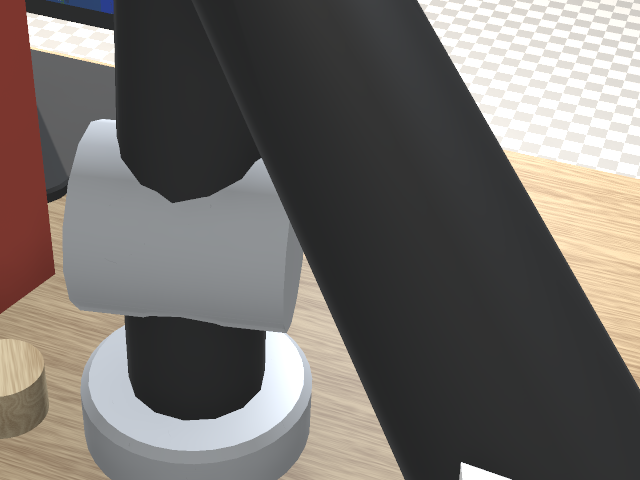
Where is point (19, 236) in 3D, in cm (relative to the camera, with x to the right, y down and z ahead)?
(-16.1, -0.2, 63.6)

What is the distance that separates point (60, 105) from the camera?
809 mm

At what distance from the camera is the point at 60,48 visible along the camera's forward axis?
97.06 inches

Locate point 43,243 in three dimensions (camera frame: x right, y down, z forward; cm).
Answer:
(-15.3, 0.2, 65.6)

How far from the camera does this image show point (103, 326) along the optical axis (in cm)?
64.0

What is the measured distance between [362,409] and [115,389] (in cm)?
12.6

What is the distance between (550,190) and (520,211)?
0.468 meters

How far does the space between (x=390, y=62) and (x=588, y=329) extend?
92mm

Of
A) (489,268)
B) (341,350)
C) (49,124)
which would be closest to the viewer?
(489,268)

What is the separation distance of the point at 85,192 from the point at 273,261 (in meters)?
0.080

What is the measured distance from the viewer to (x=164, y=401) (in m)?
0.533

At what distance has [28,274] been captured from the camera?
654 millimetres

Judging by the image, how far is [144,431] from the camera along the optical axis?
0.529m

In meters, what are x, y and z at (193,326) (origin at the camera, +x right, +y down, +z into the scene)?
(-0.054, 0.037, 0.504)

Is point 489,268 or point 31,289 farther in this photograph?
point 31,289

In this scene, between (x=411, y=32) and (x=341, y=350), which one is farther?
(x=341, y=350)

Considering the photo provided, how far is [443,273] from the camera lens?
29.4 cm

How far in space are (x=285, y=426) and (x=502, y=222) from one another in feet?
0.852

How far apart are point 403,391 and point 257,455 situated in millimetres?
248

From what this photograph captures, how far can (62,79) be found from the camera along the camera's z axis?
2.751ft

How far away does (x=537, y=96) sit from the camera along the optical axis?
238.6cm

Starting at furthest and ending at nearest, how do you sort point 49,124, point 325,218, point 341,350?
point 49,124 → point 341,350 → point 325,218
